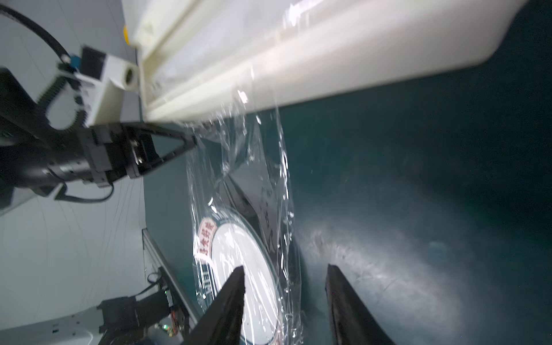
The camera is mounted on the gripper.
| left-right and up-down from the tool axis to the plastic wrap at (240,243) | left 52 mm; down 100 mm |
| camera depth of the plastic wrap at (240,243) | 247 mm |
